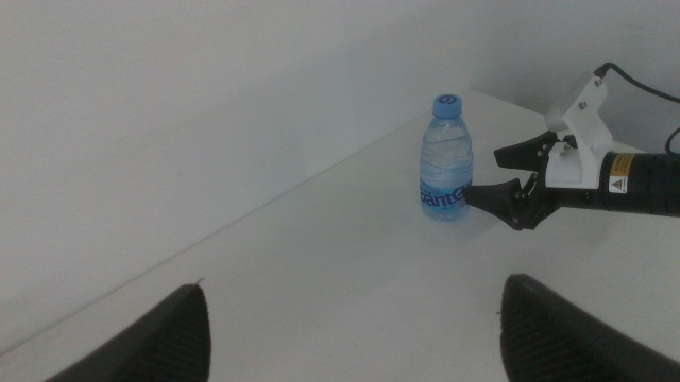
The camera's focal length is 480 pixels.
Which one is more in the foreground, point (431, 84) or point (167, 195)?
Point (167, 195)

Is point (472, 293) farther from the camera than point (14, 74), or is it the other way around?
Point (472, 293)

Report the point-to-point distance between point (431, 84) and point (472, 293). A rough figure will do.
Roughly 40 centimetres

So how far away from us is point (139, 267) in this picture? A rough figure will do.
Roughly 62 centimetres

